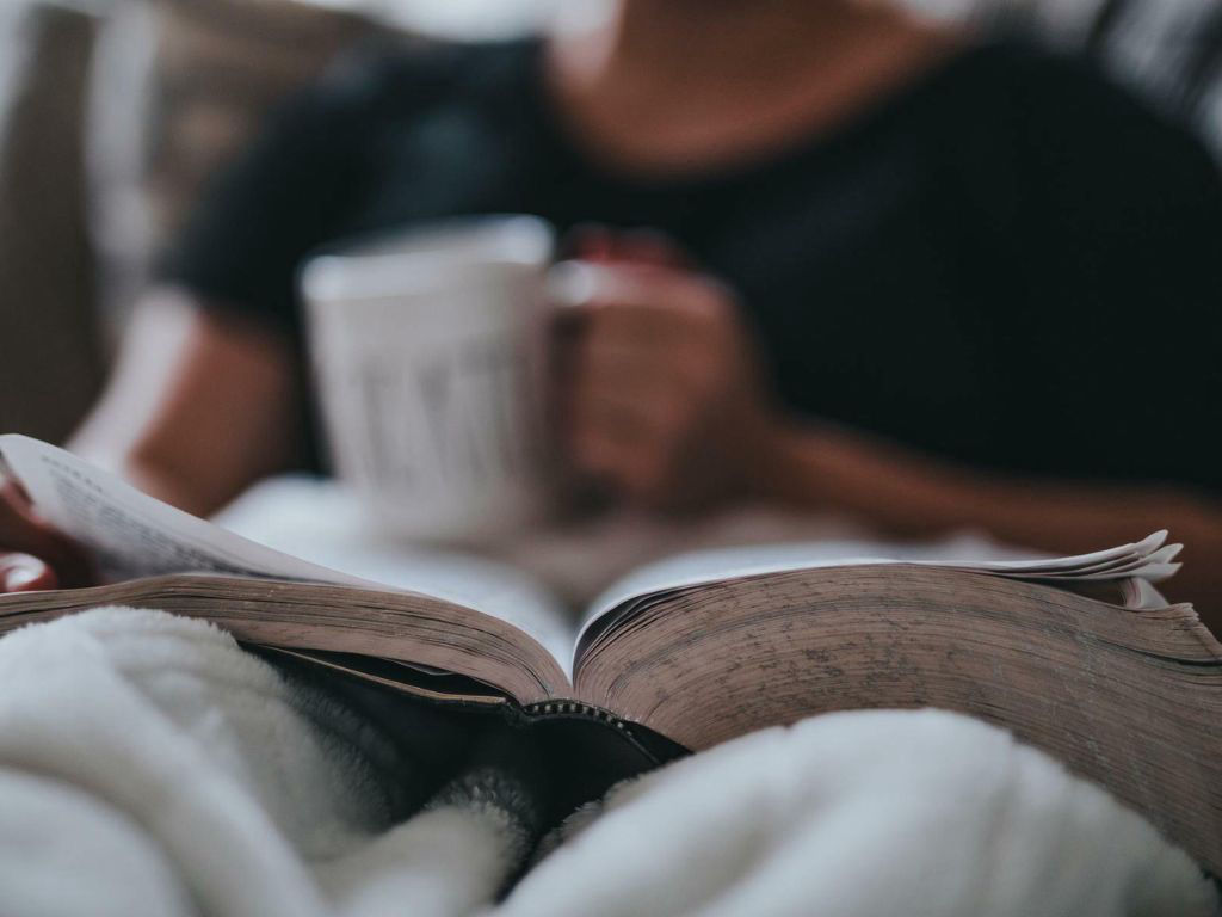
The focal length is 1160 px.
Input: Where along the depth axis is the white ceramic mug located at (437, 375), counting from the camera?
Output: 40.0 cm.
Input: For a two-finger grasp, how wide is the white ceramic mug located at (437, 375)?
Output: 8.1 cm.
